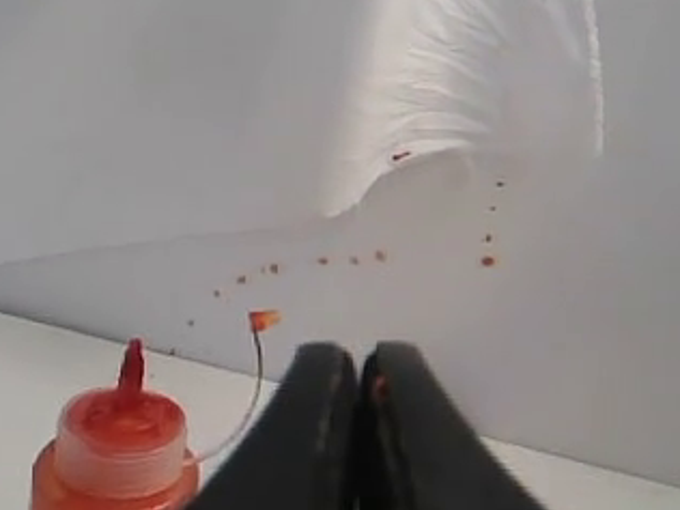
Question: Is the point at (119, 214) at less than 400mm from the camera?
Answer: no

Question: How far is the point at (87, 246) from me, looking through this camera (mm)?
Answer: Maybe 842mm.

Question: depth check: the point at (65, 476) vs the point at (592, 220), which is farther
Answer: I'd go with the point at (592, 220).

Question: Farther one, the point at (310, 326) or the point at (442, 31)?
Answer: The point at (310, 326) is further away.

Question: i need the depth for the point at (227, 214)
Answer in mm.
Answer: Roughly 795mm.

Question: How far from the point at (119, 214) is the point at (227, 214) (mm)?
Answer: About 91mm apart.

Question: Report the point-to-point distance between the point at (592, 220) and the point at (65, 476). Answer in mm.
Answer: Estimated: 438mm.

